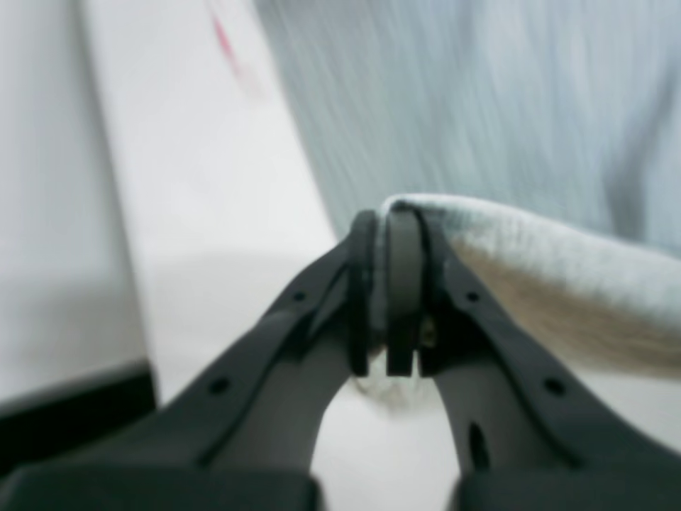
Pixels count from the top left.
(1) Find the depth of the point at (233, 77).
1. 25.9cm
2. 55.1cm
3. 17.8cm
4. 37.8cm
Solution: 4. 37.8cm
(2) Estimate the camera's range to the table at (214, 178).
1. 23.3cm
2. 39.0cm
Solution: 2. 39.0cm
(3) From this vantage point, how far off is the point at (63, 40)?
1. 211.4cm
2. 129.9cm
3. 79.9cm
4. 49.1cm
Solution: 4. 49.1cm
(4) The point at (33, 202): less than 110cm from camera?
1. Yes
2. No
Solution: 1. Yes
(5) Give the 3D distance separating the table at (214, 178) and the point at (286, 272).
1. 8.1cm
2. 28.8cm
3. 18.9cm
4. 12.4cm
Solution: 4. 12.4cm
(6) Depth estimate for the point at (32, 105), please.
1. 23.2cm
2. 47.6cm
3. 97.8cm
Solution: 2. 47.6cm
